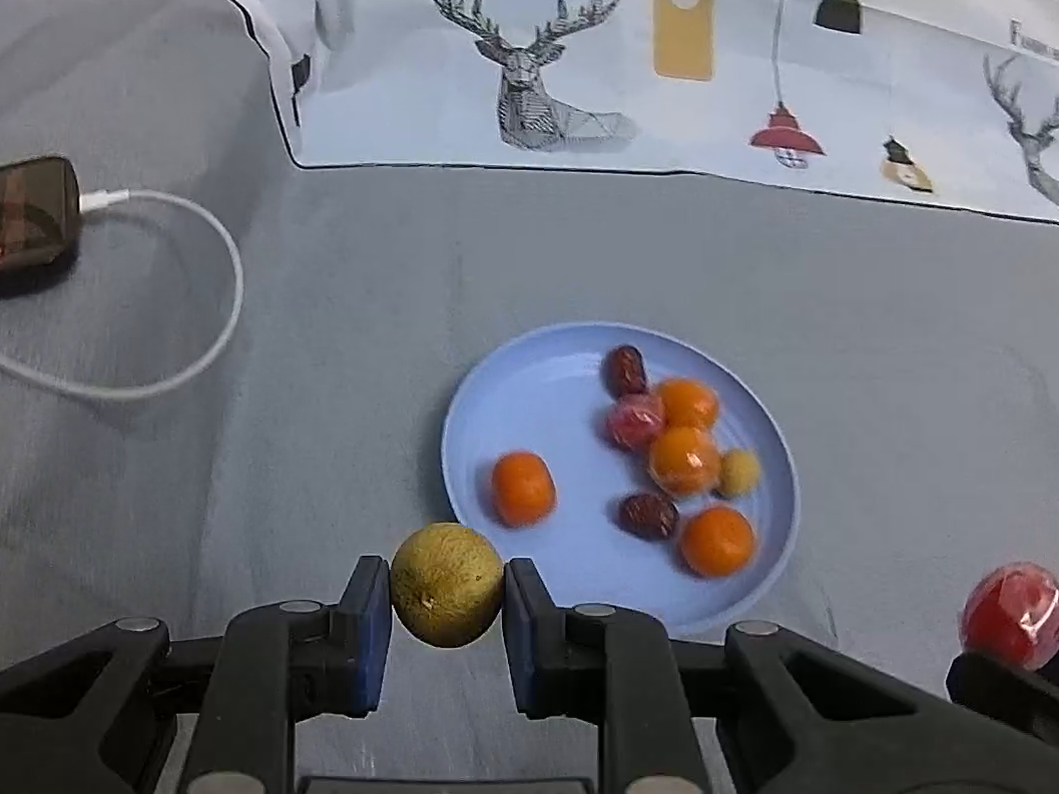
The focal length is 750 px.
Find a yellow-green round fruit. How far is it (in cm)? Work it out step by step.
Location: (448, 584)
Edges: (447, 522), (447, 648)
Size in the image = 648 - 522 = 126 px
Real size: about 2.4 cm
Distance from the camera = focal length * real size / size in the image = 750 * 2.4 / 126 = 14.3 cm
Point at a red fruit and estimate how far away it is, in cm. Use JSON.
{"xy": [1014, 614], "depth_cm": 13.6}
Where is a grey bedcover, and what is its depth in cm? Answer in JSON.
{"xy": [72, 449], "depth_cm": 24.9}
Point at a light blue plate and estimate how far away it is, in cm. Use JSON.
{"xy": [513, 368], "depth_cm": 42.4}
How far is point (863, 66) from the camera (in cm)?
60.9
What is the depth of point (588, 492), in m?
0.388
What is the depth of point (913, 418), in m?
0.434
